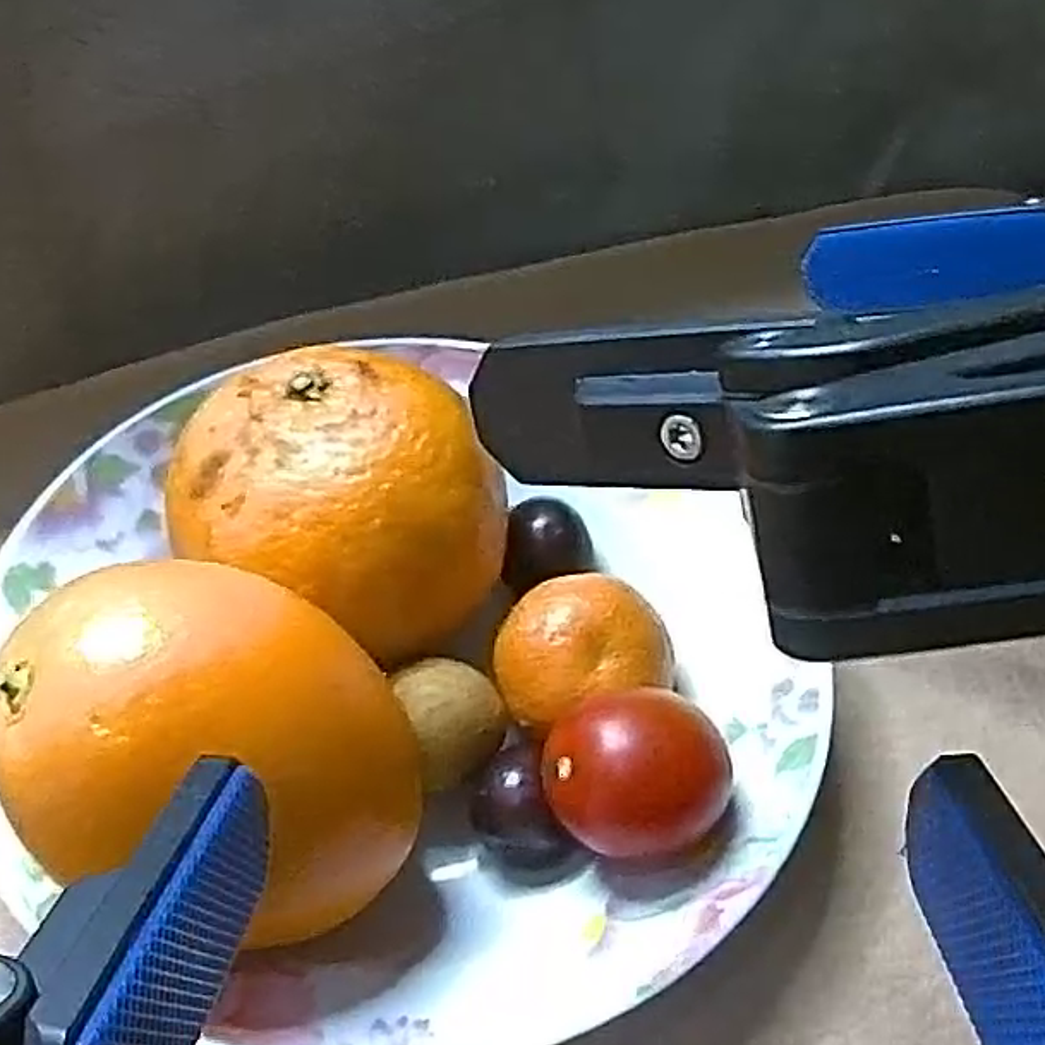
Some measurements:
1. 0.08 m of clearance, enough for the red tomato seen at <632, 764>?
yes
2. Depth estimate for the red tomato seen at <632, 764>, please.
It's about 0.171 m away.
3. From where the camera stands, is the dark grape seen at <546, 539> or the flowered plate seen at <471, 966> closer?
The flowered plate is closer.
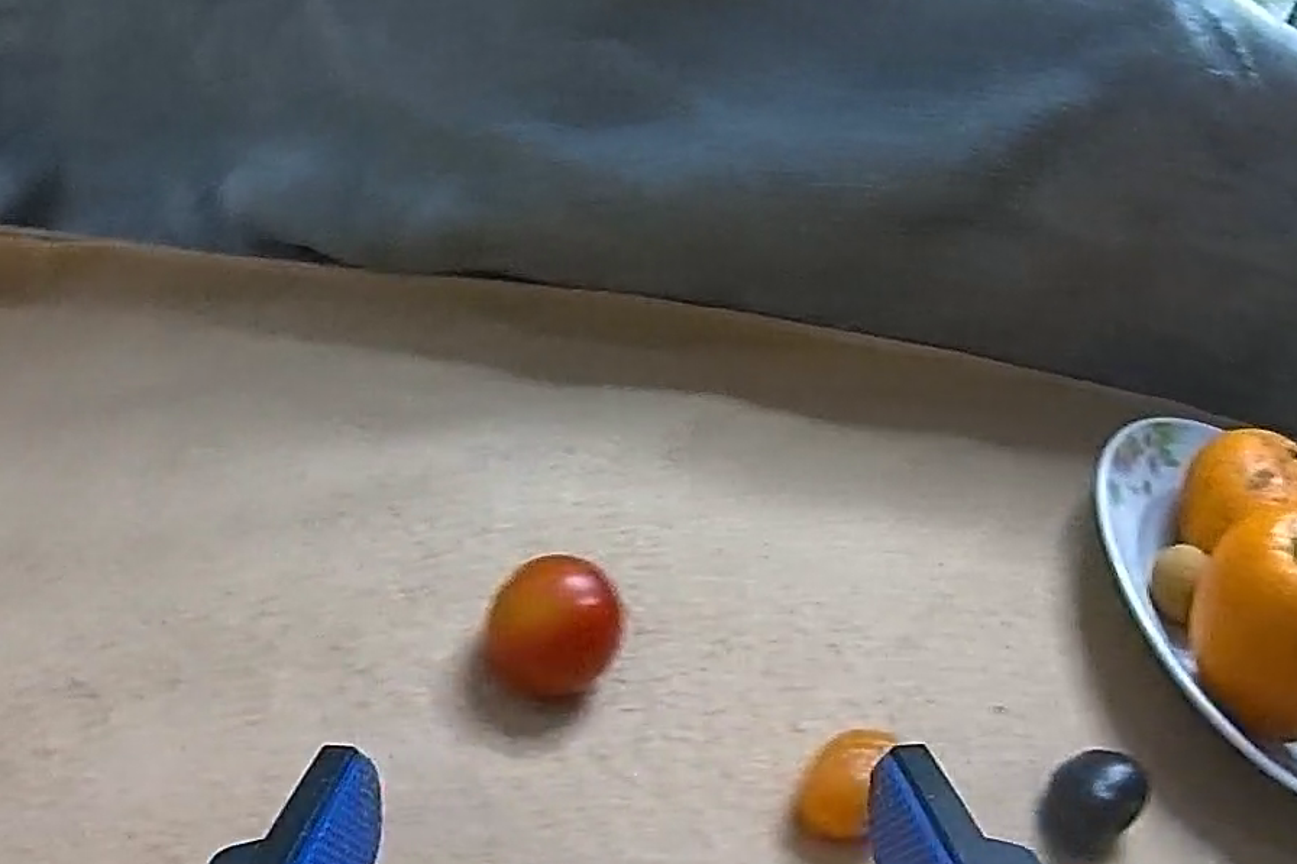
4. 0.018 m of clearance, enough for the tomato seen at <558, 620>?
no
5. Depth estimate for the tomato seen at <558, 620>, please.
It's about 0.191 m away.
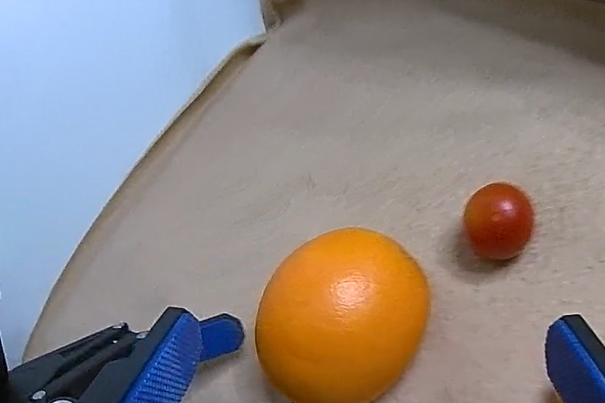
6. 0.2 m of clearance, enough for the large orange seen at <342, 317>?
yes
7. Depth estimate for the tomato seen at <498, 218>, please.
It's about 0.174 m away.
